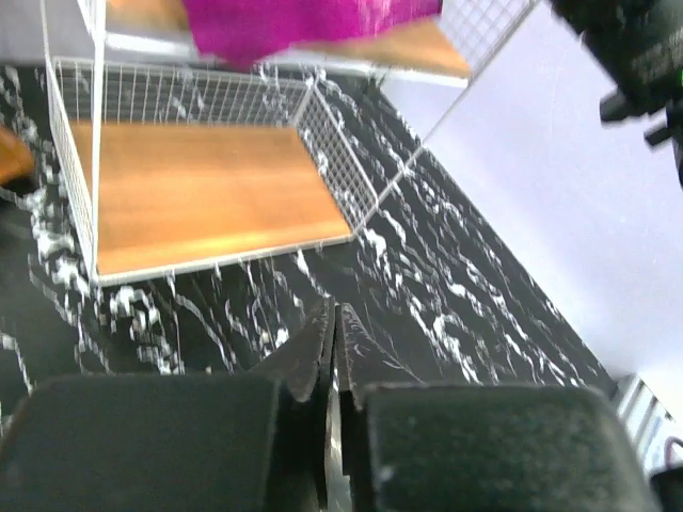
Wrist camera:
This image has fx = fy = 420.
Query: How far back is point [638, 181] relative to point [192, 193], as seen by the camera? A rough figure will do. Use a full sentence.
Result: The distance from the camera to point [638, 181] minus the distance to point [192, 193] comes out to 13 centimetres.
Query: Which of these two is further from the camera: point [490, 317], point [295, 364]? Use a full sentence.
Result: Of point [490, 317] and point [295, 364], the more remote from the camera is point [490, 317].
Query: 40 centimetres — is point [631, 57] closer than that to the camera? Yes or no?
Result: yes
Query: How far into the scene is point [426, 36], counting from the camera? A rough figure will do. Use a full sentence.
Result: The depth at point [426, 36] is 36 centimetres.
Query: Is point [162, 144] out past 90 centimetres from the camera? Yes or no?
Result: no
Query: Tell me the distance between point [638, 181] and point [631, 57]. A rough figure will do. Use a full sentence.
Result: Point [638, 181] and point [631, 57] are 48 centimetres apart.
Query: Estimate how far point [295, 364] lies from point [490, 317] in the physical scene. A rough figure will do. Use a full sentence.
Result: As the crow flies, point [490, 317] to point [295, 364] is 55 centimetres.
